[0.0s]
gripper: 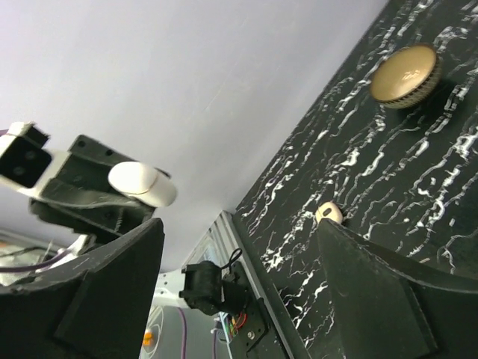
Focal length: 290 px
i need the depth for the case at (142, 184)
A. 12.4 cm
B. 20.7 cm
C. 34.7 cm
B

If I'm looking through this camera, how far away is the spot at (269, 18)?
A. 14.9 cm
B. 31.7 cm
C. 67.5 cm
C

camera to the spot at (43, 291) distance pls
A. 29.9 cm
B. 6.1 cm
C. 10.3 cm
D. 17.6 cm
B

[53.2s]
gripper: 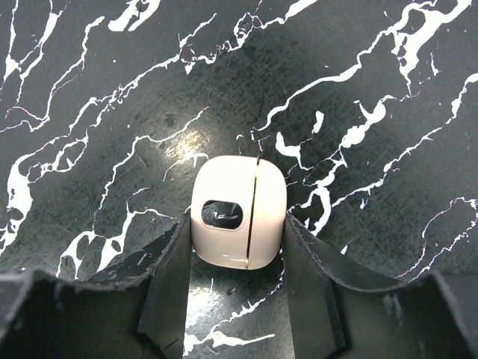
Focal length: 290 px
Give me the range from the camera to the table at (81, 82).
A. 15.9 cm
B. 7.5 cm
A

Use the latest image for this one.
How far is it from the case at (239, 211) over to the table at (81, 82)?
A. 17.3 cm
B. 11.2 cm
B

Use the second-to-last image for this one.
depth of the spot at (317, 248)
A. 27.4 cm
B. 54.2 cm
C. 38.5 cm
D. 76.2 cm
B

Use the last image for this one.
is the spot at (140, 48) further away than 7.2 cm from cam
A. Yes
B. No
A

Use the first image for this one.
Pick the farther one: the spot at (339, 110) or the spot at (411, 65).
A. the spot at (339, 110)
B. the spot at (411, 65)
A

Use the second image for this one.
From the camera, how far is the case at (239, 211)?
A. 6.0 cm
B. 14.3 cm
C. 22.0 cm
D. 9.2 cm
B

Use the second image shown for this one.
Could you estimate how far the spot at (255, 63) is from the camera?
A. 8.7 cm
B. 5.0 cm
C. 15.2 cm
C

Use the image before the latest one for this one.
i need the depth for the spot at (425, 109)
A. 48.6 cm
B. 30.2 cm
A

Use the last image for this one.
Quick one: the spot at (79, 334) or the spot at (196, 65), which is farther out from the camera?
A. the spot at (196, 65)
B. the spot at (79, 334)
A

